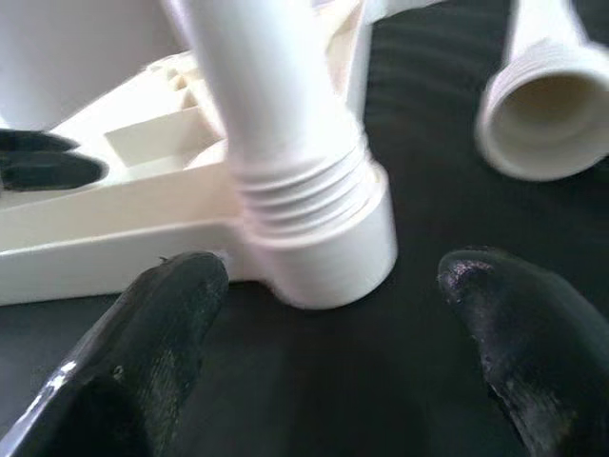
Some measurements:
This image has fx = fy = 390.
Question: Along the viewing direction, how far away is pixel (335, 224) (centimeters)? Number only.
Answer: 12

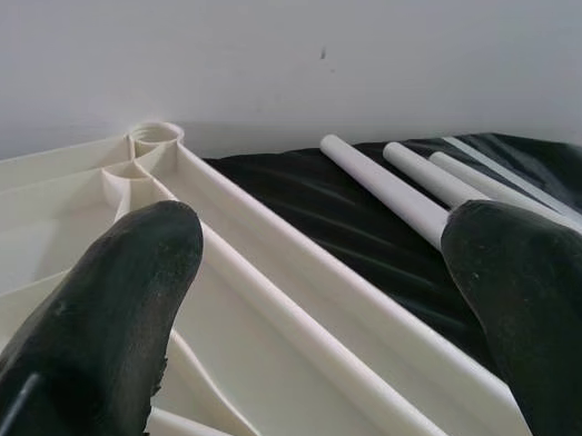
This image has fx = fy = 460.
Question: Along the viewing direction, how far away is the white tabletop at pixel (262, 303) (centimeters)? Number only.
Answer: 34

